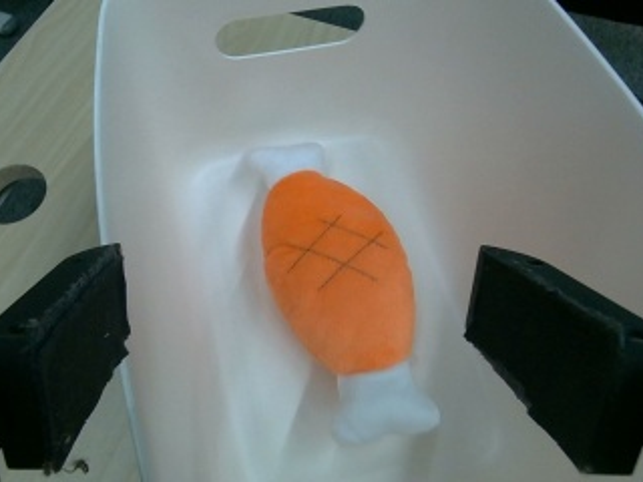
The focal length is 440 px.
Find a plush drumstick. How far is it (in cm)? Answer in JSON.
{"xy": [338, 270], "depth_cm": 23.5}
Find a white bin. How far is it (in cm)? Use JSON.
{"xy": [477, 121], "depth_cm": 23.9}
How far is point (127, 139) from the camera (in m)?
0.188
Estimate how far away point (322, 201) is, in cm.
25.1
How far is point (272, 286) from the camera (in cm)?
24.7
